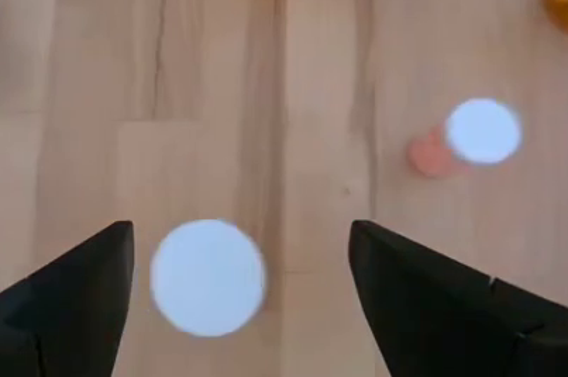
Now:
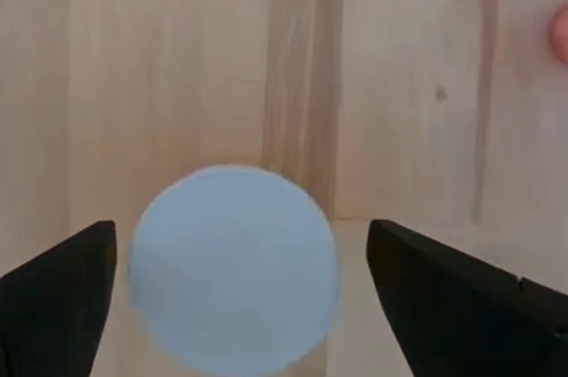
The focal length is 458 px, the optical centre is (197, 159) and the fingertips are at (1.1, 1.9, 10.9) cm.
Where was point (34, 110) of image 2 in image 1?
[91, 200]
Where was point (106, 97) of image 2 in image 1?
[138, 192]
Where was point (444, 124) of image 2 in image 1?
[349, 209]
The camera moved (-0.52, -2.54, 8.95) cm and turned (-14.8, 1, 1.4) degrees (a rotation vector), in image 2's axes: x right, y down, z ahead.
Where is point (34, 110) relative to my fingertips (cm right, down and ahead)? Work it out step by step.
Same point in image 1: (91, 200)
Lens distortion: small
Without the rotation = (91, 200) rotated by (14.8, -1, -1.4) degrees = (81, 84)
Disparity in x = 81 - 34 = 47 px
Pixels from centre = 81 - 197 = -116 px
Depth = (focal length * move right - pixels from centre * move ahead) / disparity = (458 * (-0.52) - (-116) * 8.95) / 47 = (-238.16 - (-1038.2)) / 47 = 800.04 / 47 = 17.0 cm
Right of the camera = (x - centre x) * depth / focal length = (34 - 197) * 17.0 / 458 = -6.1 cm
Down from the camera = (y - centre y) * depth / focal length = (110 - 159) * 17.0 / 458 = -1.8 cm
Offset = (right, down, depth) - fingertips = (-6.1, -1.8, 17.0) - (1.1, 1.9, 10.9) = (-7.2, -3.7, 6.1) cm
Is that point where the fingertips would close? no
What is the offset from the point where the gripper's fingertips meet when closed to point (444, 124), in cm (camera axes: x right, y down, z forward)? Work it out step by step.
Same point in image 1: (349, 209)
Lens distortion: small
Without the rotation = (349, 209) rotated by (14.8, -1, -1.4) degrees = (341, 86)
Disparity in x = 341 - 444 = -103 px
Pixels from centre = 341 - 197 = 144 px
Depth = (focal length * move right - pixels from centre * move ahead) / disparity = (458 * (-0.52) - 144 * 8.95) / (-103) = (-238.16 - 1288.8) / (-103) = -1526.96 / (-103) = 14.8 cm
Right of the camera = (x - centre x) * depth / focal length = (444 - 197) * 14.8 / 458 = 8.0 cm
Down from the camera = (y - centre y) * depth / focal length = (124 - 159) * 14.8 / 458 = -1.1 cm
Offset = (right, down, depth) - fingertips = (8.0, -1.1, 14.8) - (1.1, 1.9, 10.9) = (6.9, -3.0, 3.9) cm
Is that point where the fingertips would close? no
